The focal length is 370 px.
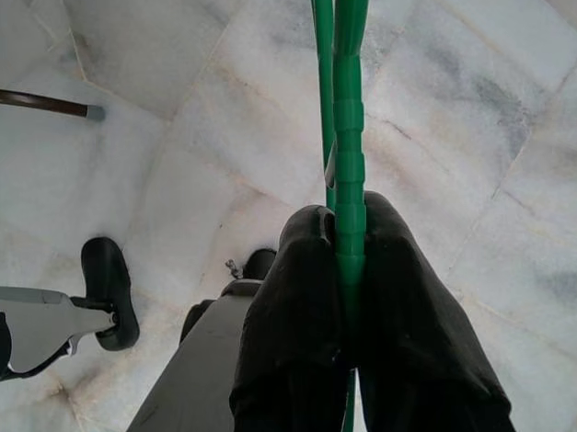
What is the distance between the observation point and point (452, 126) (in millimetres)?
644

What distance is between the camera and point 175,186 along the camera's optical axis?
641mm

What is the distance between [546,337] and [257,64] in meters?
0.700

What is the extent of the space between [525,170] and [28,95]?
2.679 feet

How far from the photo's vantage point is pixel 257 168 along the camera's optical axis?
639 millimetres

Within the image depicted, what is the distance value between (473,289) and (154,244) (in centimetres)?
56.5

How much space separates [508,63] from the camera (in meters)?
0.640

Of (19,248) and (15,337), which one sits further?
(19,248)

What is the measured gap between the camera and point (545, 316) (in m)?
0.664

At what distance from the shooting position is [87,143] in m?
0.640

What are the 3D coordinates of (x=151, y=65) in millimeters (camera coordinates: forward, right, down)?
(633, -235, -258)

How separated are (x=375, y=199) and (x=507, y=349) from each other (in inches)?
28.72

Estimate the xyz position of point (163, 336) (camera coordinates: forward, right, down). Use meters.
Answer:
(0.653, -0.219, 0.211)

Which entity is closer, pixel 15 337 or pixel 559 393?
pixel 15 337

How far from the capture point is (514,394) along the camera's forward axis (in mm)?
668

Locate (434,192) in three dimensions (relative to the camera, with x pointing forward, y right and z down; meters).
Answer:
(0.649, 0.255, -0.041)

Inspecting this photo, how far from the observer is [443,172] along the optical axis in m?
0.648

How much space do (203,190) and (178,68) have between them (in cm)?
21.4

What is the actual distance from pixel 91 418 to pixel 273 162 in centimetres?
55.5

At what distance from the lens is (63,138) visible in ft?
2.098
